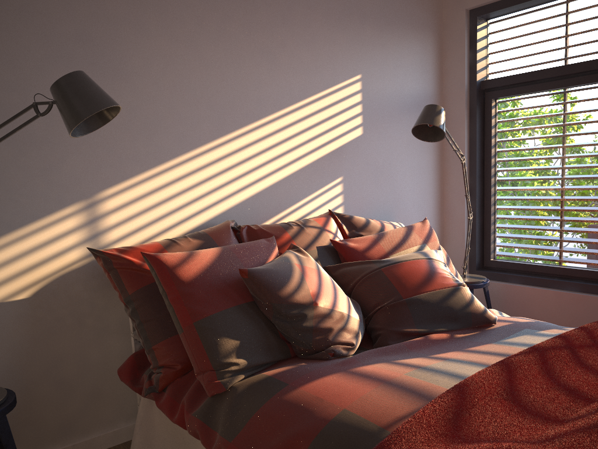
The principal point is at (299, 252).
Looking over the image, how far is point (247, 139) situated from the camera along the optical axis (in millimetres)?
2825

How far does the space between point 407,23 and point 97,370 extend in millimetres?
2949

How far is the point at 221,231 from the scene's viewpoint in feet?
8.27

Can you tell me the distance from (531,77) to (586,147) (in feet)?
1.94

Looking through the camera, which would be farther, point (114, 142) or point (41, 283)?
point (114, 142)

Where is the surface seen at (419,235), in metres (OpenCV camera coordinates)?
(0.68, -0.10, 2.91)

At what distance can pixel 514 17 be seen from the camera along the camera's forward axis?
357cm

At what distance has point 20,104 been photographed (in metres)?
2.12

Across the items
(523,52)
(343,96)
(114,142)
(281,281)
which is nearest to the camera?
(281,281)

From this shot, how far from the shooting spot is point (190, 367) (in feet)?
6.85

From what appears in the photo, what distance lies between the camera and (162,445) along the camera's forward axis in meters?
2.33

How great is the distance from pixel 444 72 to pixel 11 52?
9.53 feet

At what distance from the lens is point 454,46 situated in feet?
12.4

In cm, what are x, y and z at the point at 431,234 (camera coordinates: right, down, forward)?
(76, -11, 296)

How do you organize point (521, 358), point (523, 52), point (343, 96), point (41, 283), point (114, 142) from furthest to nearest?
point (523, 52) > point (343, 96) > point (114, 142) > point (41, 283) > point (521, 358)

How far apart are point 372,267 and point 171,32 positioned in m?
1.49

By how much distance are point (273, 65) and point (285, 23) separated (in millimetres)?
255

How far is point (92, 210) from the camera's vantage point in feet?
7.66

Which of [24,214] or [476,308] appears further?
[476,308]

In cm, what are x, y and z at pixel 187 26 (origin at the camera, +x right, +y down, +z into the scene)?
(-55, -112, 255)

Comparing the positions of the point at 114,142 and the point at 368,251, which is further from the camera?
the point at 368,251

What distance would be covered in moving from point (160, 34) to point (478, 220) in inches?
102

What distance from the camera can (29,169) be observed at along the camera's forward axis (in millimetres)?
2159
